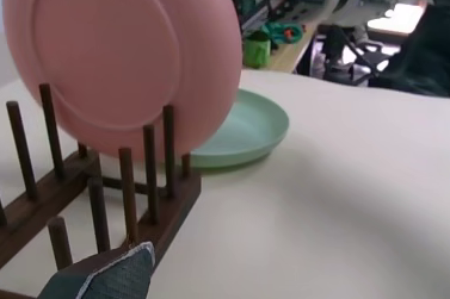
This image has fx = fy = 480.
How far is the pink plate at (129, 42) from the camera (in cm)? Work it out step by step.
Real size ≈ 16.8 cm
Edge pixels: (7, 42), (240, 42)
Size in pixels = 240 − 7 = 233 px
Depth = focal length × real size / size in pixels = 480 × 16.8 / 233 = 34.6 cm
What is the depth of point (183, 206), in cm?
37.1
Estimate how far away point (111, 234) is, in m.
0.350
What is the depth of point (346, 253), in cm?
36.1
